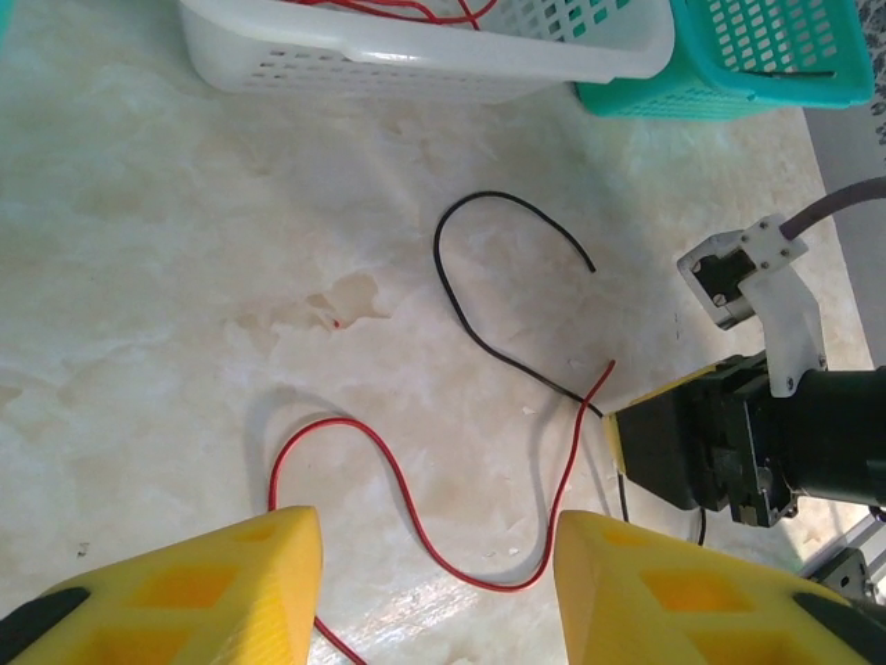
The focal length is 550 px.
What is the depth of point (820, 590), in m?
0.065
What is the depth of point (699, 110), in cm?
40.8
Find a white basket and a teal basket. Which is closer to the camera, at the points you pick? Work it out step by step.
White basket: pixel (626, 49), depth ≈ 28.6 cm
Teal basket: pixel (749, 56), depth ≈ 48.0 cm
Compare the depths: 28.6 < 48.0
Closer to the camera: white basket
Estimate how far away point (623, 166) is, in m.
0.418
